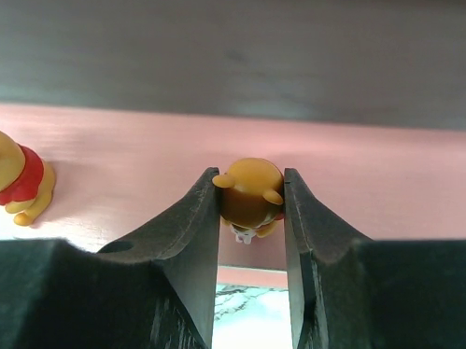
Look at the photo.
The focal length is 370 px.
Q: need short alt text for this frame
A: A black two-finger gripper around a small toy figure over a pink surface, with another toy at the left edge.
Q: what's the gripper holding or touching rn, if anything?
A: a small orange-yellow toy figurine
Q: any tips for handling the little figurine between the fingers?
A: Keep a gentle but steady grip, since its rounded shape could slip out.
